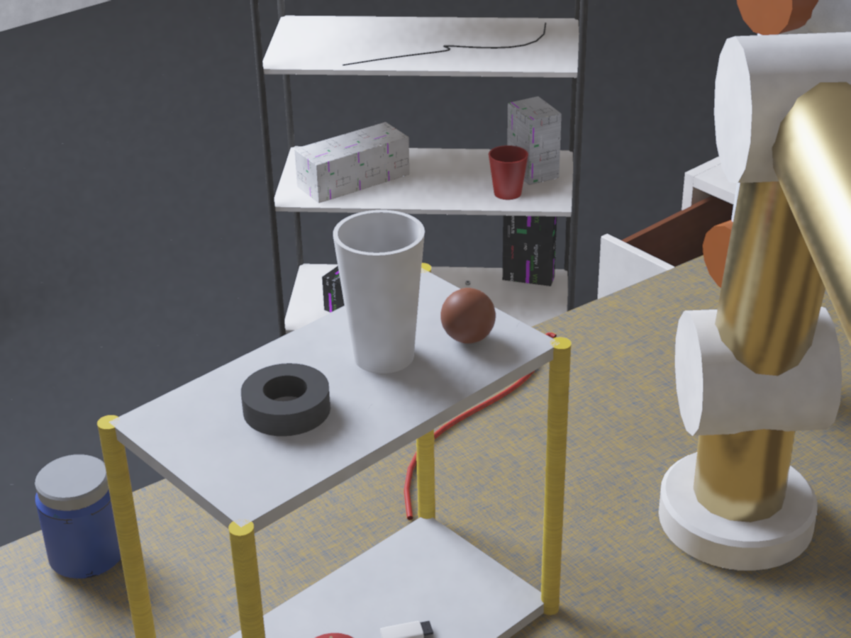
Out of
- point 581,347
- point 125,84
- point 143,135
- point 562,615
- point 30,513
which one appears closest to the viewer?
point 562,615

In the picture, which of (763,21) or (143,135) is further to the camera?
(143,135)

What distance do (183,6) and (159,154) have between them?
1.091 meters

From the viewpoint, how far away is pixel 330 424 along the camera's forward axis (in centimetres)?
102.4

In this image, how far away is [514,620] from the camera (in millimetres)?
1232

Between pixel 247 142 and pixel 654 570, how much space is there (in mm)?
2712

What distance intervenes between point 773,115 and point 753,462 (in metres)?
0.368

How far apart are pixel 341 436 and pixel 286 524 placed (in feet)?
1.219

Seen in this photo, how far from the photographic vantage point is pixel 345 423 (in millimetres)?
1025

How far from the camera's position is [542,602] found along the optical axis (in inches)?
49.22

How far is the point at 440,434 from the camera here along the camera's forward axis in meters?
1.472

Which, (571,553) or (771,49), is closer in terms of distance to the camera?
(771,49)

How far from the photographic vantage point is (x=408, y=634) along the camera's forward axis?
1.210m

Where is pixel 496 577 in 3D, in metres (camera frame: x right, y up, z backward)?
(0.063, -0.230, -1.277)

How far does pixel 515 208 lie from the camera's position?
95.68 inches

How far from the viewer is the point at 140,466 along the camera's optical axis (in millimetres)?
2681

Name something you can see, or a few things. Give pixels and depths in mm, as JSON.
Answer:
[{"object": "plug", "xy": [408, 630], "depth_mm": 1214}, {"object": "jar", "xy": [76, 517], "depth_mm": 1256}]

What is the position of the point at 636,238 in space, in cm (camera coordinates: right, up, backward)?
(30.3, 11.6, -205.8)
